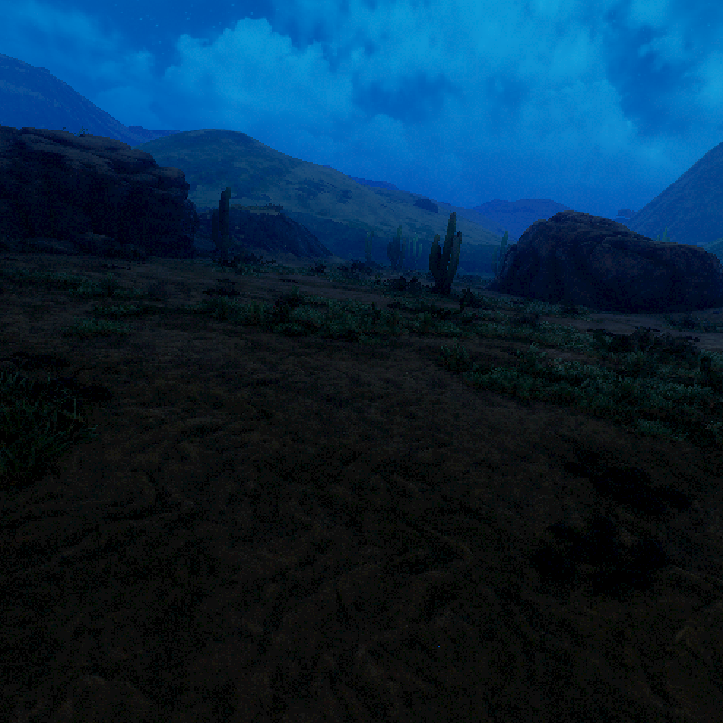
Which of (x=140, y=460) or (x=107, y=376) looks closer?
(x=140, y=460)

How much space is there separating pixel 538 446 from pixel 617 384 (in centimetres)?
289

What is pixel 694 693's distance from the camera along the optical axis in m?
1.56

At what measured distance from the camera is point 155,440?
3.15 metres

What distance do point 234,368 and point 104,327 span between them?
6.86ft

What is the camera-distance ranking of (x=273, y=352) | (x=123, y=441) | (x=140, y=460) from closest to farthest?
(x=140, y=460), (x=123, y=441), (x=273, y=352)

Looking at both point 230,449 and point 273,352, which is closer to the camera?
point 230,449

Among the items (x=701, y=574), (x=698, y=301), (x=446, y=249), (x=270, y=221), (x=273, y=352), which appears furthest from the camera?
(x=270, y=221)

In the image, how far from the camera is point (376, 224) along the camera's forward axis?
232ft

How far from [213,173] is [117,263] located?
206ft

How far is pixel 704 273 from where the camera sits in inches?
776

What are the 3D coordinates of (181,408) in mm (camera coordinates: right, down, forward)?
(-1396, 369, 3741)

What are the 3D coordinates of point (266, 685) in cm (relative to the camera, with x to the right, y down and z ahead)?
(-29, 102, 146)

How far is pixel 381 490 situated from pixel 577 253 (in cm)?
2319

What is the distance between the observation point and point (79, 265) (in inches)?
498

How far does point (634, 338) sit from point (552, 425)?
604 centimetres

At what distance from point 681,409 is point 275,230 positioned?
1334 inches

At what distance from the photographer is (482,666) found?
5.23ft

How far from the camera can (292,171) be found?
77497mm

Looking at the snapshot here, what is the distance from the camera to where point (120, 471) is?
105 inches

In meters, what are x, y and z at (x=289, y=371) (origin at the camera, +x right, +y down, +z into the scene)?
(-0.77, 0.12, 5.14)

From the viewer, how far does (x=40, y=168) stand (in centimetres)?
1861

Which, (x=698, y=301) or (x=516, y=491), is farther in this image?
(x=698, y=301)
